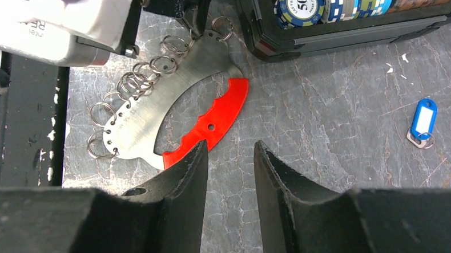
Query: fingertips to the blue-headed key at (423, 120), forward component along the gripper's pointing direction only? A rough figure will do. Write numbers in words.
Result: nine centimetres
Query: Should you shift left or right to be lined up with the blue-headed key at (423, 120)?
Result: right
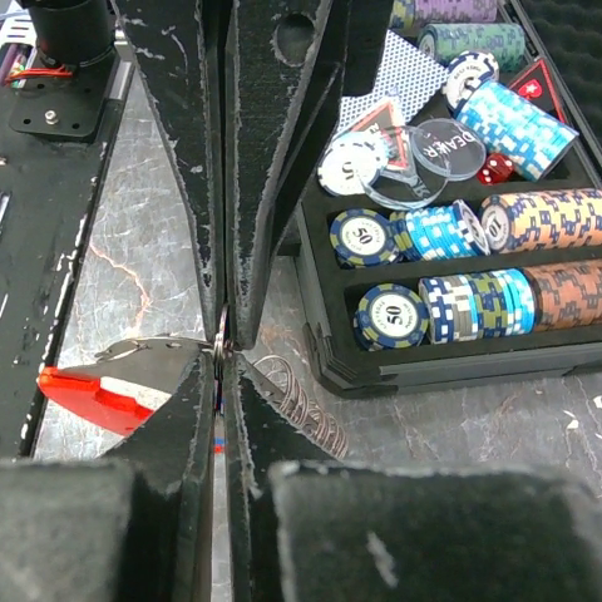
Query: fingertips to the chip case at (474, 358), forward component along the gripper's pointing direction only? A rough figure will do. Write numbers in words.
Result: eight centimetres
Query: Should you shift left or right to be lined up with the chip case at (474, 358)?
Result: right
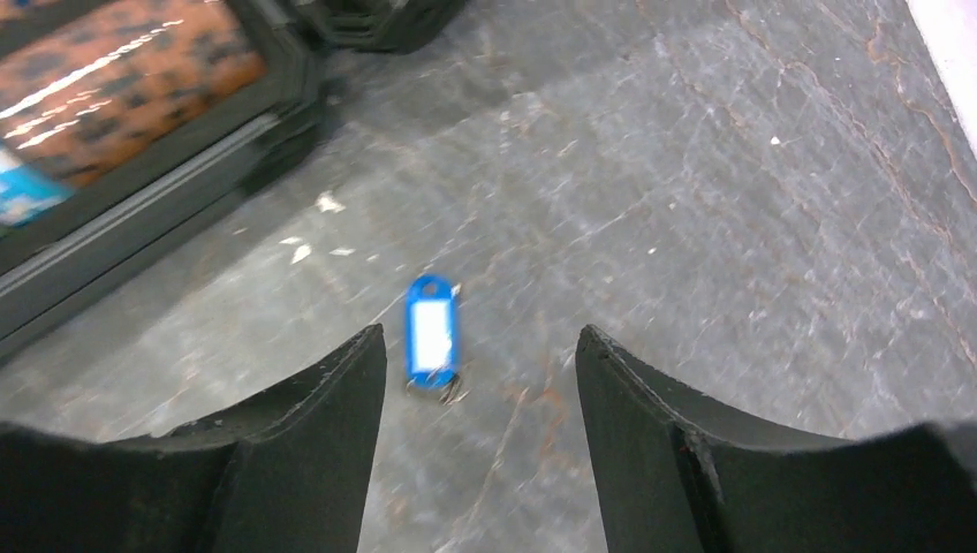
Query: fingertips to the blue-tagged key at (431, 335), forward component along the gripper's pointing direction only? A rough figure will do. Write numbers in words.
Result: four centimetres
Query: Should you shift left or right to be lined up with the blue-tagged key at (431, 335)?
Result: left
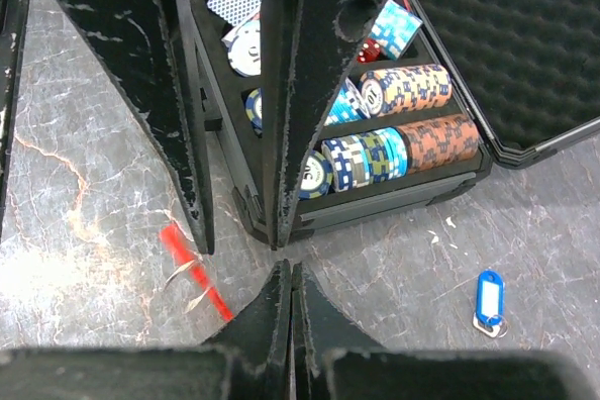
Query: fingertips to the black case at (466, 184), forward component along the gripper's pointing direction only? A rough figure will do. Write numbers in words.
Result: seventeen centimetres
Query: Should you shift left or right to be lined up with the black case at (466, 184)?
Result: right
